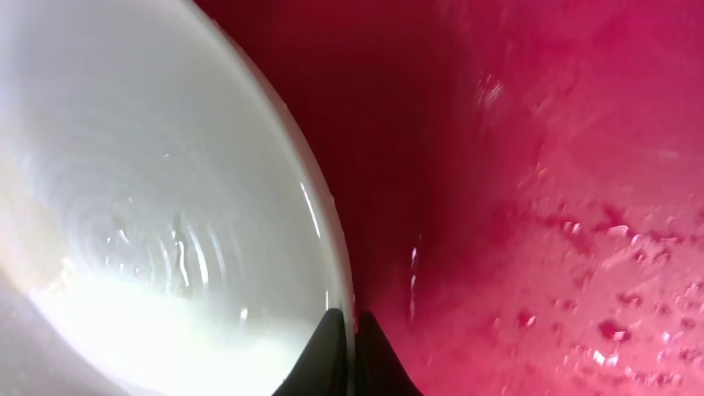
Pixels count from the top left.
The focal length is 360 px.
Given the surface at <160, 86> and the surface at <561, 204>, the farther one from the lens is the surface at <160, 86>.
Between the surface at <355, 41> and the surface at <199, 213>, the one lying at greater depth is the surface at <199, 213>.
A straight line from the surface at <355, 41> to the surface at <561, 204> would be 57 mm long.
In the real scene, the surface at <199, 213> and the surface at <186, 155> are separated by 19 mm, point to point.
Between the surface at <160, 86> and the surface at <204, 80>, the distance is 15 mm.
